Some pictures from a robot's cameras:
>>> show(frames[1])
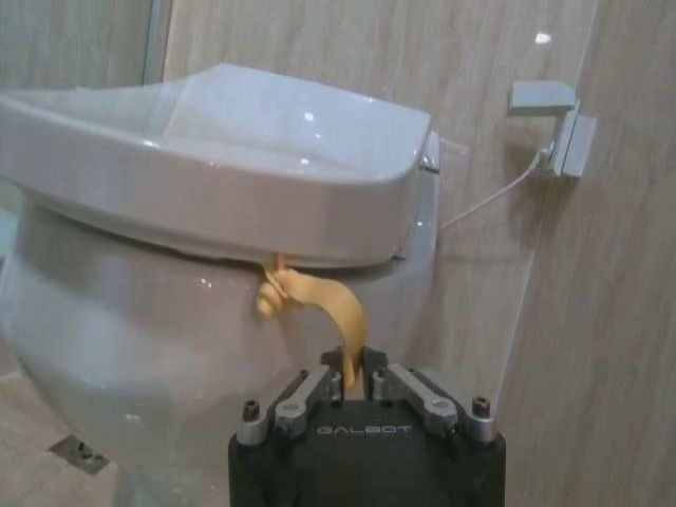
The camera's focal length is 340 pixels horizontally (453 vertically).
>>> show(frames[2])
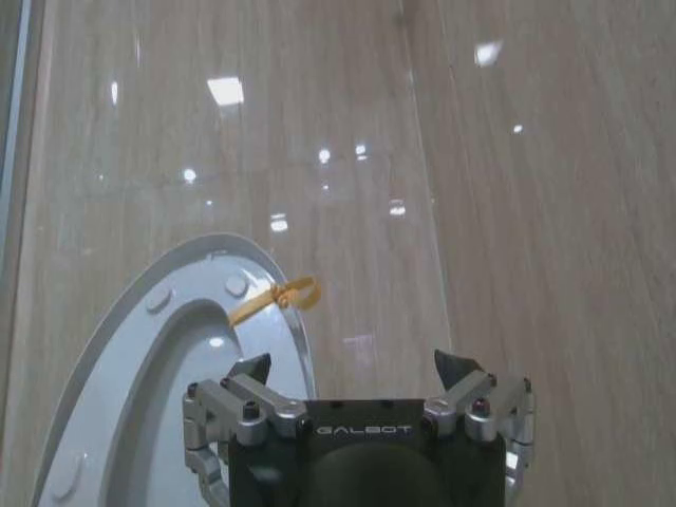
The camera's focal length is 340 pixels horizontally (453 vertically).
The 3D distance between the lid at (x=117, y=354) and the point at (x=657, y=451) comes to 0.637 meters.
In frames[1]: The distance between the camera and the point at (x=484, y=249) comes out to 0.708 meters.
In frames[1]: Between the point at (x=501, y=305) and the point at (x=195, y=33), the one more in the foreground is the point at (x=501, y=305).
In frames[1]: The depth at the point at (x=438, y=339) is 0.737 meters.
